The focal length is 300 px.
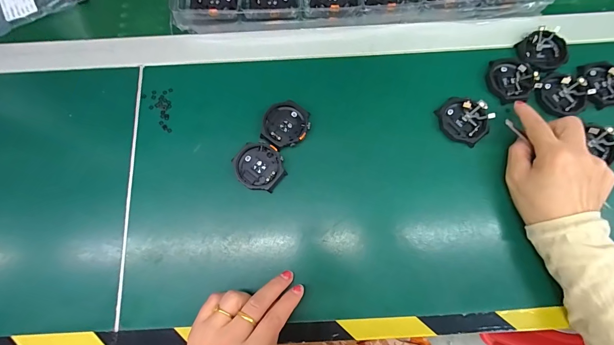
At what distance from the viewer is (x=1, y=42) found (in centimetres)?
39.2

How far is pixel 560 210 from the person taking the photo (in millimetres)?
266

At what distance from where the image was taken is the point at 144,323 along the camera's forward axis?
28.8cm

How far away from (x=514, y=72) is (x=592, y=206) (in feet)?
0.538

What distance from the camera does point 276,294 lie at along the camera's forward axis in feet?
0.882

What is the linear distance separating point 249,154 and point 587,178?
31.6cm

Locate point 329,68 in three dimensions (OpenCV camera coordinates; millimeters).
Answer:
(27, -125, 360)

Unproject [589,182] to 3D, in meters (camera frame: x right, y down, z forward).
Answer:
(0.250, 0.009, 0.266)

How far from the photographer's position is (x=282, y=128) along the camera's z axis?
13.10 inches

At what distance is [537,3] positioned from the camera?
1.136ft

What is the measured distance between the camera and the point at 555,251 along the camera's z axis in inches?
10.55

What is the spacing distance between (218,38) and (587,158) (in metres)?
0.398

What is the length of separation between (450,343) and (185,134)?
3.401ft

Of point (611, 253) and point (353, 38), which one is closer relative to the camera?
point (611, 253)

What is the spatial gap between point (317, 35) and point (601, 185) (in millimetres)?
321

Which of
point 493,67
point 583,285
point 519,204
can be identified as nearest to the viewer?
point 583,285

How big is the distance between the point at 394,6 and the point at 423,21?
0.132 feet

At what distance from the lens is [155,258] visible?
0.302 meters

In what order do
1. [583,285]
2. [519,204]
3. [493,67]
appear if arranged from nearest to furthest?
[583,285] → [519,204] → [493,67]

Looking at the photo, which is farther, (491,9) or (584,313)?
(491,9)

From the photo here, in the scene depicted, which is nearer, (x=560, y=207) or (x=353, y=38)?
(x=560, y=207)

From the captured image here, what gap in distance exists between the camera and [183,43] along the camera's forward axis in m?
0.363

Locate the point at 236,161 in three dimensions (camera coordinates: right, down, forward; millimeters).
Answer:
(-75, -11, 317)
